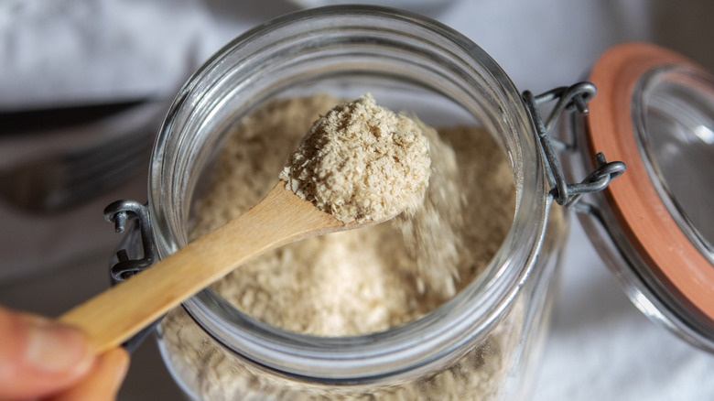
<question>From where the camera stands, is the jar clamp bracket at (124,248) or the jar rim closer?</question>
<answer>The jar rim is in front.</answer>
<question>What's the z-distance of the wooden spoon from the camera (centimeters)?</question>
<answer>Maybe 20.0 cm.</answer>
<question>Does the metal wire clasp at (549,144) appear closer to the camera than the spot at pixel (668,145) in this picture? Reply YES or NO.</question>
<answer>YES</answer>
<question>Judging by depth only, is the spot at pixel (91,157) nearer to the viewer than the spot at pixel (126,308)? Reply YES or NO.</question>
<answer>NO</answer>
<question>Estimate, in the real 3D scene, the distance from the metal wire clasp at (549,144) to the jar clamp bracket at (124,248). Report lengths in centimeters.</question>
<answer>Around 11.5 cm.</answer>
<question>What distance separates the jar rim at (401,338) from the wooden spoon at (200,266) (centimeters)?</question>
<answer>Somewhere around 4.9 cm.</answer>
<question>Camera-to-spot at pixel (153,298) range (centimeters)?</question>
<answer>Somewhere near 19.4 cm.</answer>
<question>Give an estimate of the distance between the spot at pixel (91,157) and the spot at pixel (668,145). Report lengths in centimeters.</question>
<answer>Estimated: 19.7 cm.</answer>
